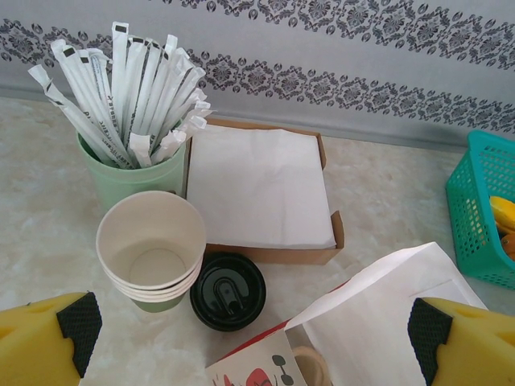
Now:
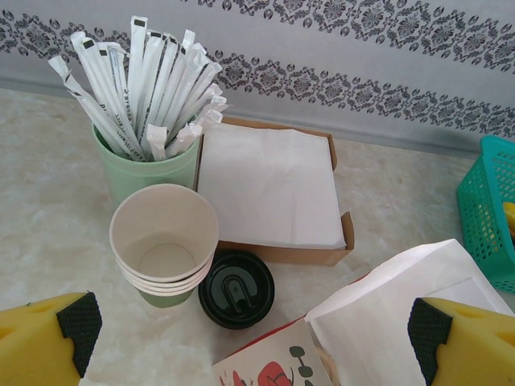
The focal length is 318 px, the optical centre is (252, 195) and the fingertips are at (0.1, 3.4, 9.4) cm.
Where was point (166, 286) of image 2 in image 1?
[156, 293]
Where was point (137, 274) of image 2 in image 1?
[124, 283]
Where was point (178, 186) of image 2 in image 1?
[164, 193]
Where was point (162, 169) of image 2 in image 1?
[149, 175]
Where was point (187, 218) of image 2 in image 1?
[175, 223]
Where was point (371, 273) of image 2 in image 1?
[355, 276]
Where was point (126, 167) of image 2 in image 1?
[112, 175]
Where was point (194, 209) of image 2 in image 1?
[181, 215]
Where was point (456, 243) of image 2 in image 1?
[436, 246]
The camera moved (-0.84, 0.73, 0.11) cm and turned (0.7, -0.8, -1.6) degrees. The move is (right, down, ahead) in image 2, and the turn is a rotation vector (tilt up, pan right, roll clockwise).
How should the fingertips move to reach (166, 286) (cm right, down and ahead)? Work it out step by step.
Same point in image 1: (156, 293)
Lens distortion: small
With the camera's turn undone = (156, 293) rotated by (-0.7, 0.8, 1.6) degrees = (158, 294)
Disparity in x = 158 - 166 = -8 px, too small to triangulate
Estimated depth ≈ 26.0 cm
Right of the camera = (x - centre x) · depth / focal length = (166 - 252) · 26.0 / 318 = -7.0 cm
Down from the camera = (y - centre y) · depth / focal length = (286 - 195) · 26.0 / 318 = 7.4 cm
From the fingertips = (right, down, depth) - fingertips = (-7.0, 7.4, 26.0) - (0.1, 3.4, 9.4) = (-7.1, 4.0, 16.6) cm
Between the fingers? no
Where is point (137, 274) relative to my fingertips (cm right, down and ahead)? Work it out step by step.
Same point in image 1: (124, 283)
Lens distortion: small
With the camera's turn undone = (124, 283) rotated by (-0.7, 0.8, 1.6) degrees = (126, 283)
Disparity in x = 126 - 137 = -11 px
Pixels from centre = 126 - 252 = -126 px
Depth = (focal length · move right - pixels from centre · move ahead) / disparity = (318 · (-0.84) - (-126) · 0.11) / (-11) = (-267.12 - (-13.86)) / (-11) = -253.26 / (-11) = 23.0 cm
Right of the camera = (x - centre x) · depth / focal length = (137 - 252) · 23.0 / 318 = -8.3 cm
Down from the camera = (y - centre y) · depth / focal length = (274 - 195) · 23.0 / 318 = 5.7 cm
From the fingertips = (right, down, depth) - fingertips = (-8.3, 5.7, 23.0) - (0.1, 3.4, 9.4) = (-8.4, 2.3, 13.6) cm
Between the fingers? no
